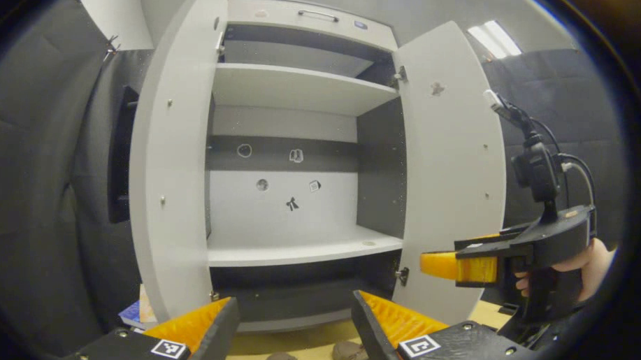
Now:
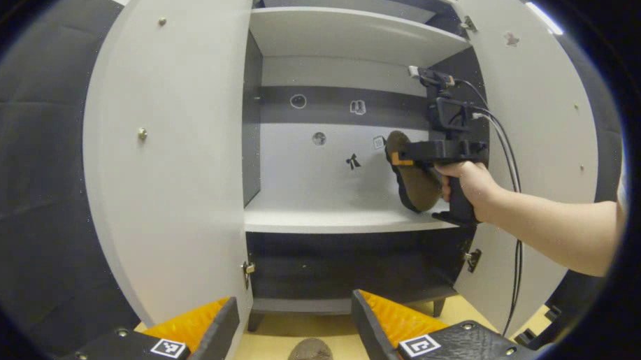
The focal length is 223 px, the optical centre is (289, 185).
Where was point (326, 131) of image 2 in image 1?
[269, 178]
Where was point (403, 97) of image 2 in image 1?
[337, 144]
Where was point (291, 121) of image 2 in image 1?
[238, 169]
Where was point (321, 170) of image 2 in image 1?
[265, 211]
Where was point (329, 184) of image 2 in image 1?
[272, 224]
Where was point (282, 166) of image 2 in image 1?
[229, 209]
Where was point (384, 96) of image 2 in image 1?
[319, 145]
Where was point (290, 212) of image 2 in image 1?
[244, 250]
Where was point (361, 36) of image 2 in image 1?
[304, 92]
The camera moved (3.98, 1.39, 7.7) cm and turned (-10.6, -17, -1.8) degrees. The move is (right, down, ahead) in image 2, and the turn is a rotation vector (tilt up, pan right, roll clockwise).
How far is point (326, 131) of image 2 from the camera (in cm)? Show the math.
Same point in image 1: (269, 178)
Lens distortion: too large to triangulate
Depth ≈ 58.1 cm
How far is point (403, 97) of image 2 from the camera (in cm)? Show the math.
Same point in image 1: (337, 144)
Lens distortion: too large to triangulate
Depth ≈ 55.2 cm
